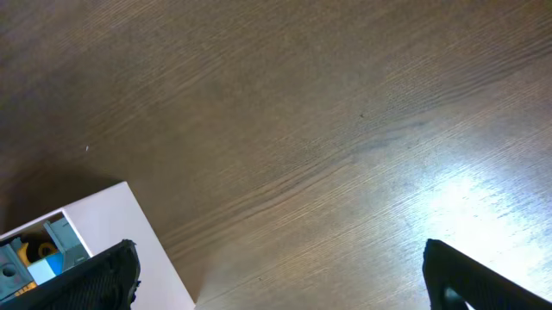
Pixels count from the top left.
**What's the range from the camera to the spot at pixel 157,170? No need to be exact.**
13 inches.

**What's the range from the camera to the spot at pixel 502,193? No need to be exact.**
13 inches.

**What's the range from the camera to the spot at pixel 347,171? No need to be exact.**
13 inches.

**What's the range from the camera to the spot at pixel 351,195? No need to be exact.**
13 inches.

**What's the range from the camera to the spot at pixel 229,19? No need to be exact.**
12 inches.

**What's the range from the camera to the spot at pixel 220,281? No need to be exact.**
14 inches.

